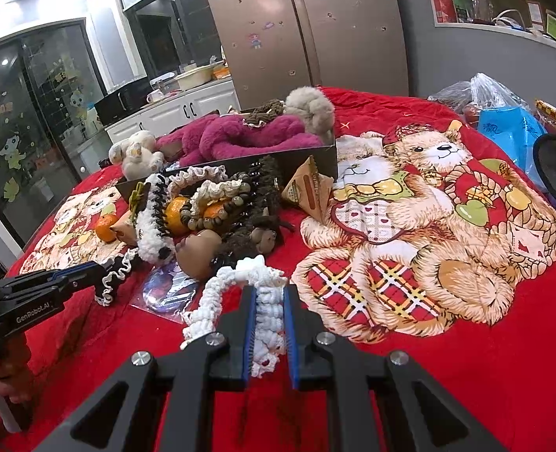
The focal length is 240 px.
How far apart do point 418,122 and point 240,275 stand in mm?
352

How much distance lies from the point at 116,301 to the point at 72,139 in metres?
2.245

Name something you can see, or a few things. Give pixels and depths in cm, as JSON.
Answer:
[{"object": "black scrunchie", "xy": [115, 277], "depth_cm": 17.9}, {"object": "white ruffled scrunchie", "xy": [229, 281], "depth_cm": 13.8}]

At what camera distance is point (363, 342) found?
12.1 cm

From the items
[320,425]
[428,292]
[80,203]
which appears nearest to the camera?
[320,425]

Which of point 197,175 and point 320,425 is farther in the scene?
point 197,175

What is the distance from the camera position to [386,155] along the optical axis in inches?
10.57

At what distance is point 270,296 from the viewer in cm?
11.9

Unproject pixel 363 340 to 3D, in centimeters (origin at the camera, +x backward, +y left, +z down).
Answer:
(-12.2, -5.0, 6.6)

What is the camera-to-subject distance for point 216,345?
7.0 centimetres

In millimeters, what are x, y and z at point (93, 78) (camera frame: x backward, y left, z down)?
(-1494, 1779, -1451)

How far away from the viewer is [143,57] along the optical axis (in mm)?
1603

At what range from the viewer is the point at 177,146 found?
0.331m

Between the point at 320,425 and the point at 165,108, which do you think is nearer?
the point at 320,425

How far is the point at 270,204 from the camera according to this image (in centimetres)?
19.7

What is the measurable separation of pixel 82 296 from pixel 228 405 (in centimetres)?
21.1

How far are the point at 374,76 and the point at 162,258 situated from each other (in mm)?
1233

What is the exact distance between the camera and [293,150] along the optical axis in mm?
230
